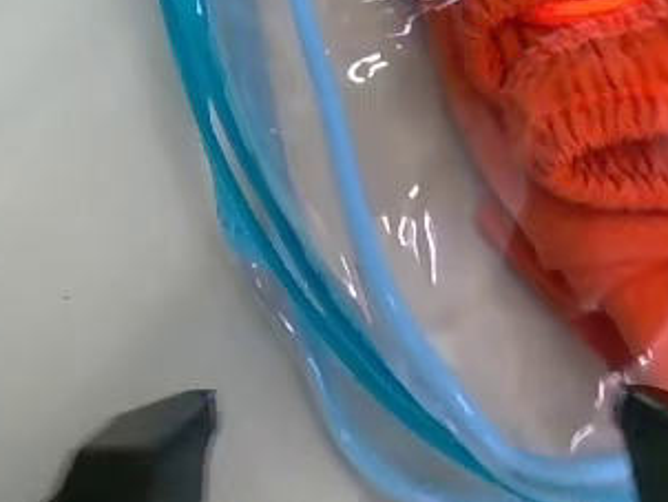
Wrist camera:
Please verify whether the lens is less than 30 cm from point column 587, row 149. Yes.
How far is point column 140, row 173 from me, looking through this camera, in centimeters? 16.4 cm.
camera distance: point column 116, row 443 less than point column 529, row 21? Yes.
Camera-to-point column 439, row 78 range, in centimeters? 16.3 cm.
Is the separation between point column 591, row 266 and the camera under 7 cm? No.
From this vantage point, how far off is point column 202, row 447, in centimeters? 9.3 cm.
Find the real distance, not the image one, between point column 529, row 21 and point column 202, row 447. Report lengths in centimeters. 8.7 cm.
